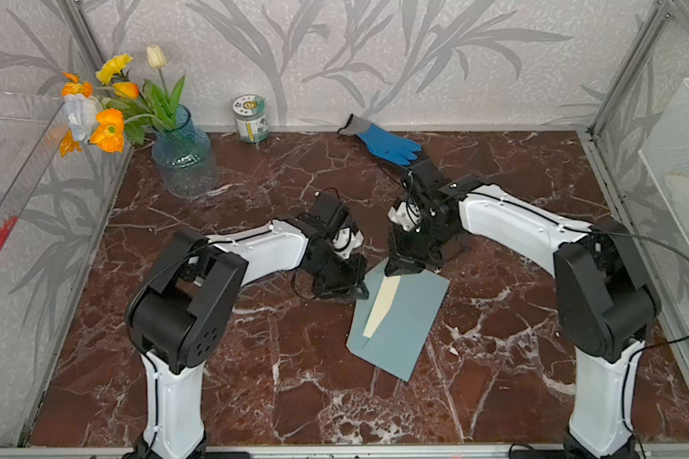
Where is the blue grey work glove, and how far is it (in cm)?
(381, 143), 117.6 cm
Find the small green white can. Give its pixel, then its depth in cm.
(251, 121), 115.8 cm
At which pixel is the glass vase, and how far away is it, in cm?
(183, 155), 101.5 cm
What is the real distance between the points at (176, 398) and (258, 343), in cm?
32.9
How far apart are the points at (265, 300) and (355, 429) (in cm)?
28.1
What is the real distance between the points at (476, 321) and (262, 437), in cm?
42.8
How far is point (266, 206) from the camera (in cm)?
108.8
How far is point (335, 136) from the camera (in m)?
1.23
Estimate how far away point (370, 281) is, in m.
0.95
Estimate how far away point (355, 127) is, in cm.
123.4
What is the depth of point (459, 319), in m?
0.92
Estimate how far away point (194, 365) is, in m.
0.52
